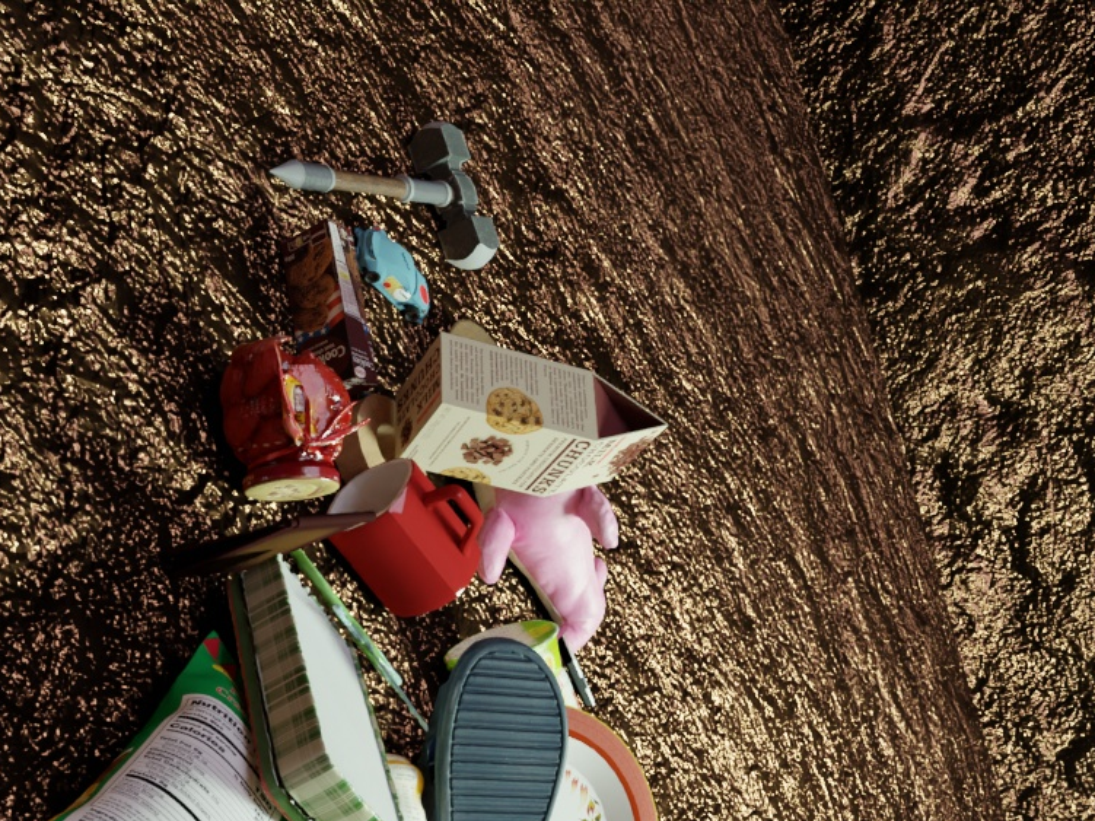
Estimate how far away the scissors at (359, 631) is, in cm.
97.0
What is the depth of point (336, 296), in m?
1.077
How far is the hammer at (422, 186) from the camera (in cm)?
125.0
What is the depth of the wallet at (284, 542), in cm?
88.6
